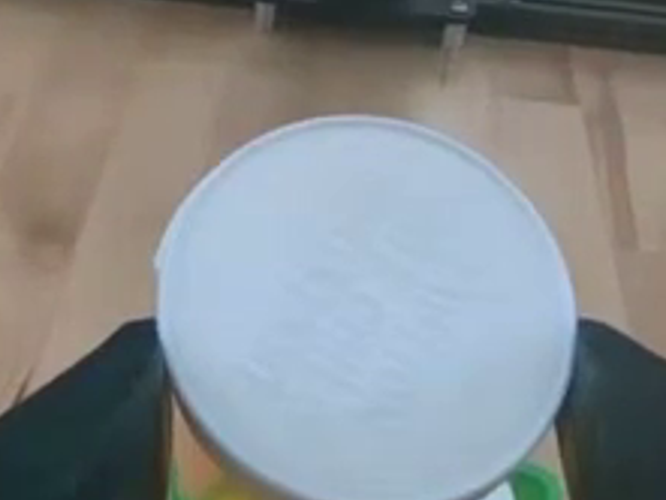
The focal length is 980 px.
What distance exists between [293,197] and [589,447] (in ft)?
0.13

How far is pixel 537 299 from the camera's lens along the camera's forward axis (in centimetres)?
10.7

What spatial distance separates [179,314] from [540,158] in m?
0.41

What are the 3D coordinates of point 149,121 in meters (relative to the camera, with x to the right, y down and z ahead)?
(-0.092, -0.064, 0.481)

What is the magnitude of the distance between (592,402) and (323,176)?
0.04 metres

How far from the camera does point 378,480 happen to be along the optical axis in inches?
3.82

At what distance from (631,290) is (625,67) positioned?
176 mm

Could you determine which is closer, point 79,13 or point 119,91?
point 119,91

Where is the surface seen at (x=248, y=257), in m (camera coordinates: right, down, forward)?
(-0.009, 0.001, 0.105)

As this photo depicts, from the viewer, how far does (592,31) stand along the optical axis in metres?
0.57

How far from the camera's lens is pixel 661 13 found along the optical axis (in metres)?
0.57

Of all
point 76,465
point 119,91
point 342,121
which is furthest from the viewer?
point 119,91

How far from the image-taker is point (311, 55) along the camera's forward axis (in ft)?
1.76

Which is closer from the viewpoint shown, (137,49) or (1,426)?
(1,426)

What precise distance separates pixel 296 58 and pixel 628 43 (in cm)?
19.3

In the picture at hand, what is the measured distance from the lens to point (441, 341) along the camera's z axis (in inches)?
4.06

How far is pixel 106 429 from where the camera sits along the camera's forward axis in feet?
0.26

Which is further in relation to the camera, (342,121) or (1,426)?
(342,121)

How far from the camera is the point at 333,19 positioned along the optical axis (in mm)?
553

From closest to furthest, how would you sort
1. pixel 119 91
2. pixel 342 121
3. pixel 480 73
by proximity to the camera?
pixel 342 121 → pixel 119 91 → pixel 480 73

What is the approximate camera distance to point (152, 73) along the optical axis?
1.667 feet

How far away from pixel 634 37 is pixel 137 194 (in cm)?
30.6

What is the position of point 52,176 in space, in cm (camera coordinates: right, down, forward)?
(-13.0, -3.4, 44.5)
